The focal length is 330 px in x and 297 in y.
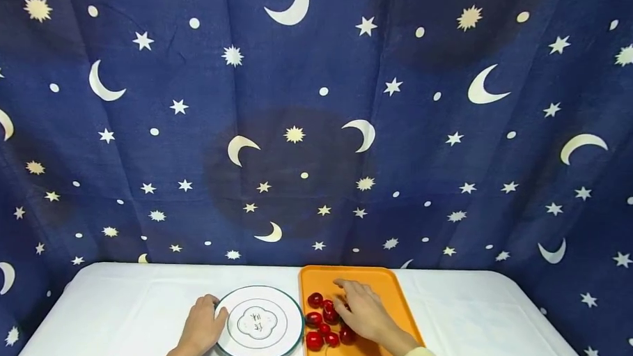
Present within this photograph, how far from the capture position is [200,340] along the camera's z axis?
489 millimetres

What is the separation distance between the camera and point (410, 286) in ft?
2.431

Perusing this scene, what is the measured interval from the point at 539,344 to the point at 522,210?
0.909 feet

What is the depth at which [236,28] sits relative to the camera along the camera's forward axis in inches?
18.14

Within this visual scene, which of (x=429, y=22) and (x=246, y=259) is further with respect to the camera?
(x=246, y=259)

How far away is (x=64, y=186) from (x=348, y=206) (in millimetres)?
567

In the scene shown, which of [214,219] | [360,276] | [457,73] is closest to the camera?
[457,73]

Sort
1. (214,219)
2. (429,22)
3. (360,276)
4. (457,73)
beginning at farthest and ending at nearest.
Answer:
(360,276), (214,219), (457,73), (429,22)

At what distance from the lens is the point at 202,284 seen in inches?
26.75

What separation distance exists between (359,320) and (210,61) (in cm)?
51.6

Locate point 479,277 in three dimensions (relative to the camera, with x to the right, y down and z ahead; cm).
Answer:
(37.0, 25.6, 81.3)

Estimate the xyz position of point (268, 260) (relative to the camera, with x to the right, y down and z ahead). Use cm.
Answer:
(-11.2, 21.5, 75.3)

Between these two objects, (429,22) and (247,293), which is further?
(247,293)

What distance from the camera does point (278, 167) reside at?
599 mm

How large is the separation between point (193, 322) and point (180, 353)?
0.063 meters

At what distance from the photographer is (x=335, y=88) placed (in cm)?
53.5

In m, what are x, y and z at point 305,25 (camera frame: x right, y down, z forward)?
(-0.018, -0.239, 0.477)

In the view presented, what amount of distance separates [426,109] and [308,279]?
44.8cm

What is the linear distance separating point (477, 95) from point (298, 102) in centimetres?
29.0

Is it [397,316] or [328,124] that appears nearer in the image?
[328,124]

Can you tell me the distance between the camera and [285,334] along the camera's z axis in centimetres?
59.5

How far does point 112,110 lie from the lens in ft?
1.645

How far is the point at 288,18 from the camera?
0.463 meters
